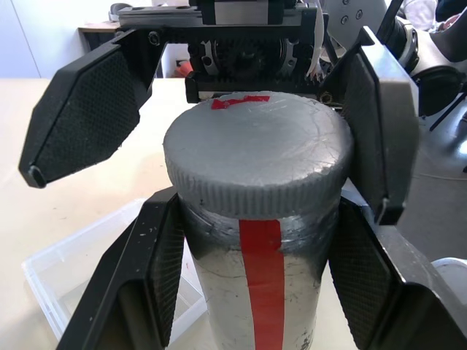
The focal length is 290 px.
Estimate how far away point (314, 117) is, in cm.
7.3
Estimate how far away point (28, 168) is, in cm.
6.4
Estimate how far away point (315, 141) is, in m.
0.066
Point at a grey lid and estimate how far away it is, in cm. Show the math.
Pixel: (271, 160)
Endpoints: (165, 155), (350, 155)
Apparent size = 350 - 165 = 185 px
Real size ≈ 4.2 cm
Depth = focal length * real size / apparent size = 290 * 4.2 / 185 = 6.6 cm
